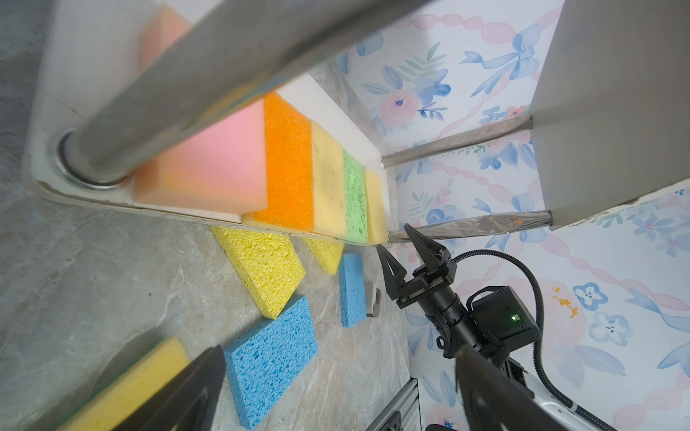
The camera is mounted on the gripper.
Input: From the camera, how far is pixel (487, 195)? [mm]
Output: 772 mm from the camera.
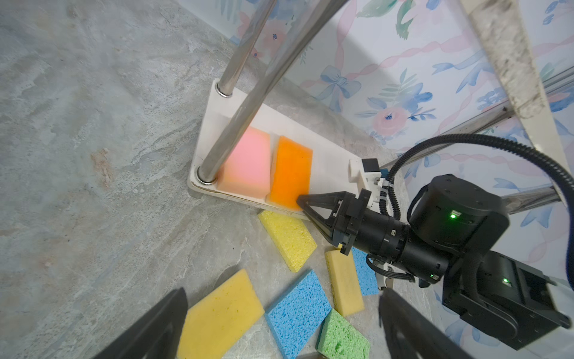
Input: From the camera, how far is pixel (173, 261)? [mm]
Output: 275 mm from the camera.
